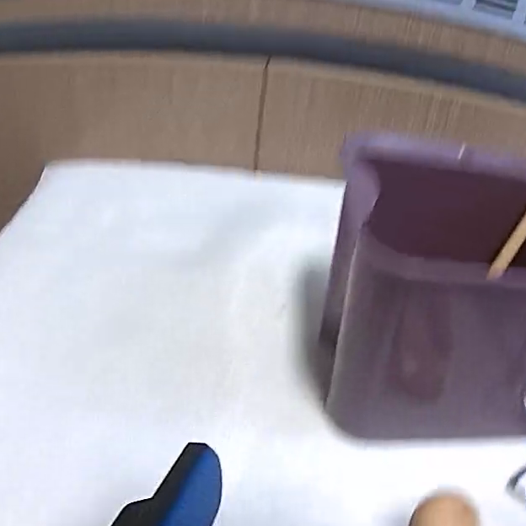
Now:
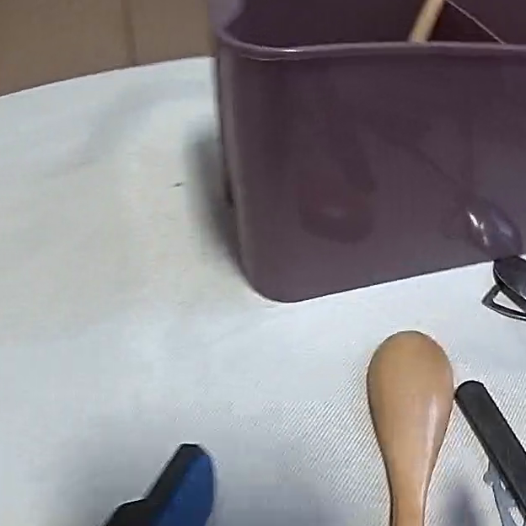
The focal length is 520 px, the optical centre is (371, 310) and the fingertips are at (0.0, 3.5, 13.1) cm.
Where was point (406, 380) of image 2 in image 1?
out of view
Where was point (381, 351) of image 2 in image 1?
[425, 504]
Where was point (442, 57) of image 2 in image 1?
out of view
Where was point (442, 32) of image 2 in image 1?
out of view
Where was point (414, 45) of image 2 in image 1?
[507, 270]
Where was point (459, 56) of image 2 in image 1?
out of view
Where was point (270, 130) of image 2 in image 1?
[377, 310]
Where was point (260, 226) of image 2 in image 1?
[349, 380]
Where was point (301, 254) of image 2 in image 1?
[379, 403]
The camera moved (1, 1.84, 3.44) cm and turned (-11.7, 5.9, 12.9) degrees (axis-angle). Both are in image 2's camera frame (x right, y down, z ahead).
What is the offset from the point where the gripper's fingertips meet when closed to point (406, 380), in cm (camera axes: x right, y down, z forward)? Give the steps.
Match in image 1: out of view, so can't triangulate
Depth by eye ≈ 17.1 cm
Right of the camera = (x − centre x) × depth ÷ focal length = (406 − 371) × 17.1 ÷ 520 = 1.2 cm
Down from the camera = (y − centre y) × depth ÷ focal length = (380 − 310) × 17.1 ÷ 520 = 2.3 cm
Offset = (right, down, depth) − fingertips = (1.2, 2.3, 17.1) − (0.0, 3.5, 13.1) = (1.2, -1.2, 4.0) cm
Between the fingers? no
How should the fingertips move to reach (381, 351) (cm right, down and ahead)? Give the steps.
Match in image 1: (425, 504)
Lens distortion: too large to triangulate
Depth by eye ≈ 18.1 cm
Right of the camera = (x − centre x) × depth ÷ focal length = (381 − 371) × 18.1 ÷ 520 = 0.3 cm
Down from the camera = (y − centre y) × depth ÷ focal length = (351 − 310) × 18.1 ÷ 520 = 1.4 cm
Offset = (right, down, depth) − fingertips = (0.3, 1.4, 18.1) − (0.0, 3.5, 13.1) = (0.3, -2.1, 5.0) cm
Between the fingers? no
